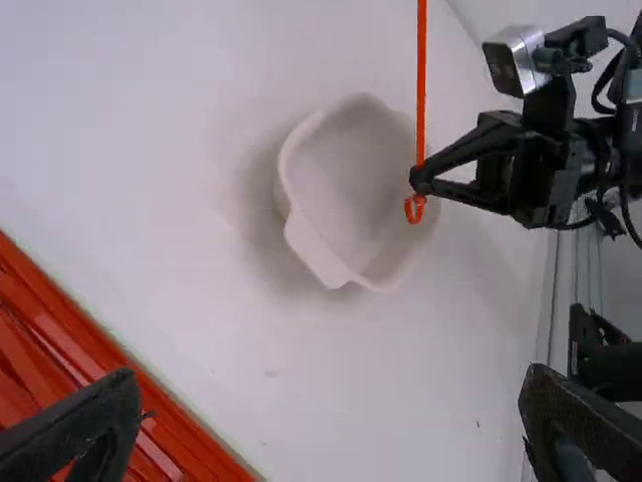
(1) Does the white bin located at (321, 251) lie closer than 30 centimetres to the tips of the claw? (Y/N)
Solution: Y.
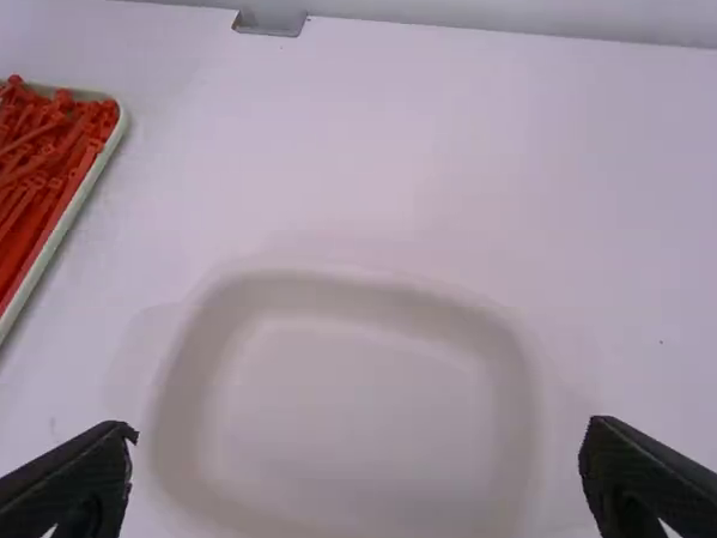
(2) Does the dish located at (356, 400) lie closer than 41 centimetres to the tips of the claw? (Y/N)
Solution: Y.
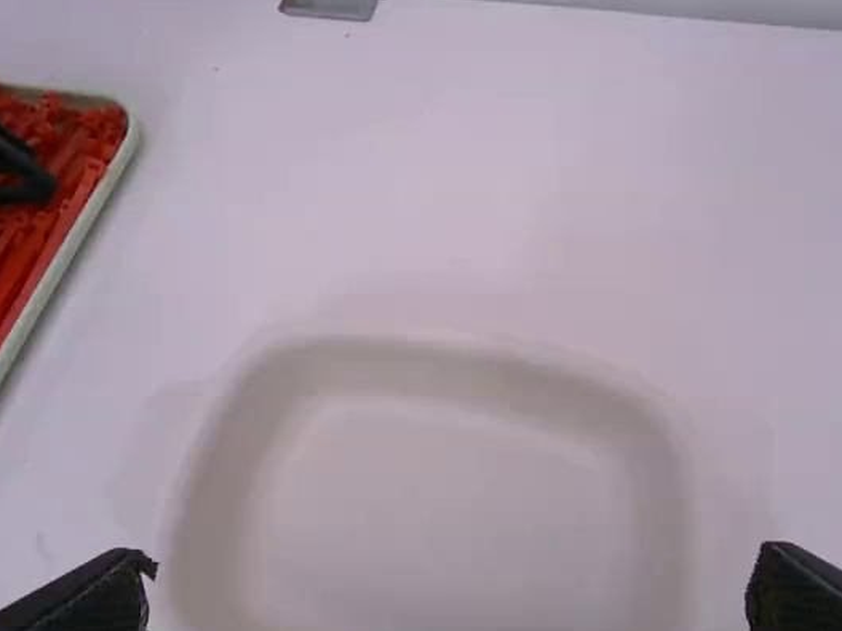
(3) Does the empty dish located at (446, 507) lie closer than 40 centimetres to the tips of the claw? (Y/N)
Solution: Y.
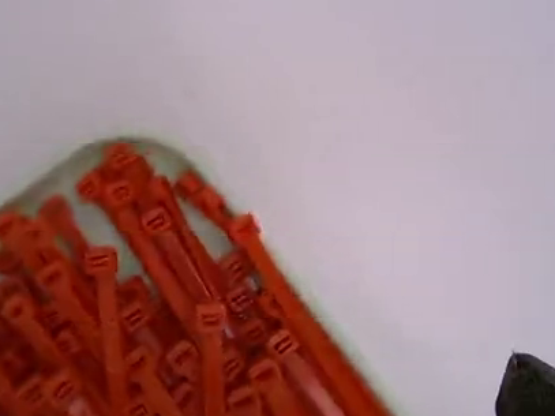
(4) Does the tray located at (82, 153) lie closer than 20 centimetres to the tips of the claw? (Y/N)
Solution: Y.
